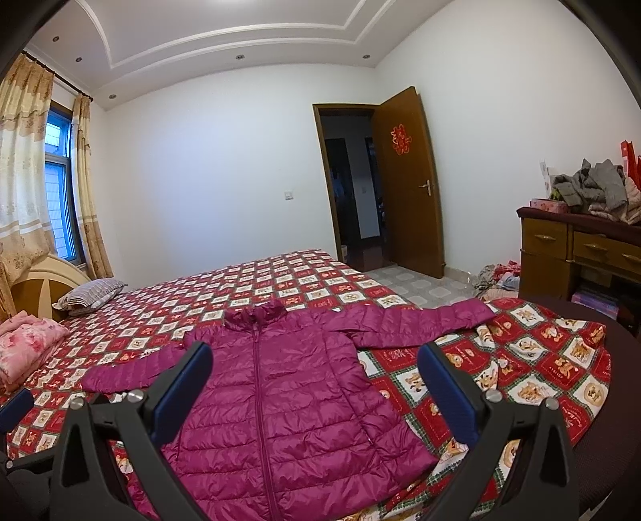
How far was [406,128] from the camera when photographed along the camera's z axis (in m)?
2.14

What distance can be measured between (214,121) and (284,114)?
77.5cm

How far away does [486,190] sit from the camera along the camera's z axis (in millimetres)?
1536

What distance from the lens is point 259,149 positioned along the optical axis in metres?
2.33

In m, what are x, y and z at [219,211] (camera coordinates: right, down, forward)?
(-0.960, -0.637, 2.349)

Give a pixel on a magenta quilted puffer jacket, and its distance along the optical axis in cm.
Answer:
[277, 397], 39.0 cm

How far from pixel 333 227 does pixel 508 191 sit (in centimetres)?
188.3

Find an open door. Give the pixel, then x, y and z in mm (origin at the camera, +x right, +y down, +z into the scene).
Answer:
(409,184), at (1057, -971, 2435)

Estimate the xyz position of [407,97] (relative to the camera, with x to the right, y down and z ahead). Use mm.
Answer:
(983, -1829, 1945)

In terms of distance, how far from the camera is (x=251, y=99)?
2.16 m

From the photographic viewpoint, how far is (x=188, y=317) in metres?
0.85

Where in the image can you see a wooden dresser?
(581,249)

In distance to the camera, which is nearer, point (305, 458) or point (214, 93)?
point (305, 458)

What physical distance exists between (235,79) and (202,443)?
3.12m

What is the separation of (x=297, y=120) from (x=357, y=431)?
2827 millimetres

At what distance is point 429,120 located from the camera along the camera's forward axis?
190.2 centimetres

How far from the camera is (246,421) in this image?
340mm

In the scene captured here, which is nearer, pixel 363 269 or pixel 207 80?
pixel 207 80

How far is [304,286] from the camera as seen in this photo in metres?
0.99

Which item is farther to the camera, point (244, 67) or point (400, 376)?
point (244, 67)
